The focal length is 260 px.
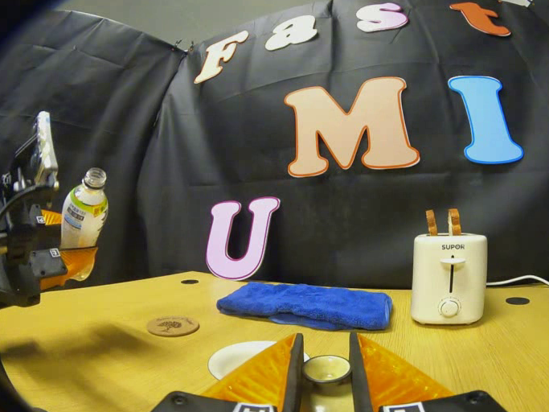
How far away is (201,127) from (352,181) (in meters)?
0.733

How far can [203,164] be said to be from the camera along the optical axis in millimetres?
1027

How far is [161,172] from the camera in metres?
1.191

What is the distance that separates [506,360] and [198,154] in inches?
46.00

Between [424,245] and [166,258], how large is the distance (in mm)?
1105

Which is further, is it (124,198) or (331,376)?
(124,198)

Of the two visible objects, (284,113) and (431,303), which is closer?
(431,303)

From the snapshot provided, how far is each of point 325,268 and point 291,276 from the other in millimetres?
129

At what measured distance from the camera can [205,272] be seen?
0.978m

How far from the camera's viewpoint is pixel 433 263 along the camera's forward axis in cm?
33.3

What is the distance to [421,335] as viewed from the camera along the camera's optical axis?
0.295 meters

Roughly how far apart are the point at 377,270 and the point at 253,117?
29.05 inches

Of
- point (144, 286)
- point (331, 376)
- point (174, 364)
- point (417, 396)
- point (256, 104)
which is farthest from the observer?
point (256, 104)

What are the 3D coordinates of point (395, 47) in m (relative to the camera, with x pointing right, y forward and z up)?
(0.351, 0.623, 0.611)

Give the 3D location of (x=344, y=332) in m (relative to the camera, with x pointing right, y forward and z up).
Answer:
(0.105, 0.356, -0.234)

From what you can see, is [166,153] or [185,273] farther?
[166,153]

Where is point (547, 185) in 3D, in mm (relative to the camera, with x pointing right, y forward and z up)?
(655, 354, 81)

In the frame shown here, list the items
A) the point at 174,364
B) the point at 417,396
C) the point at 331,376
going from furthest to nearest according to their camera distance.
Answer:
the point at 174,364
the point at 331,376
the point at 417,396

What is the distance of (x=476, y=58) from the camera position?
468 mm

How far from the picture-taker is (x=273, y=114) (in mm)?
858

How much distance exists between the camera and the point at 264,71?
90.4 cm

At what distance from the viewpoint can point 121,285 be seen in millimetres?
697

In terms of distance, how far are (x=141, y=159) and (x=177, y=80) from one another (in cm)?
53.6
